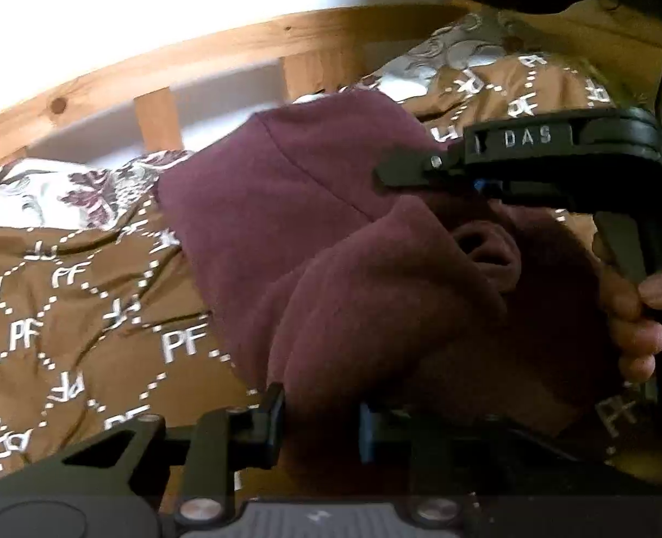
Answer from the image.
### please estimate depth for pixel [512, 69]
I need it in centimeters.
34.1 centimeters.

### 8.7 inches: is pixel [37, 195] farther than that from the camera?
Yes.

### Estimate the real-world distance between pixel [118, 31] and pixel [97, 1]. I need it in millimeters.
56 millimeters.

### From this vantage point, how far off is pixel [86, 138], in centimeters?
40.4 centimeters.

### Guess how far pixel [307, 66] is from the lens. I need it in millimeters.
471 millimeters.

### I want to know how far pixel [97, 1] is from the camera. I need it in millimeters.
353 millimeters.

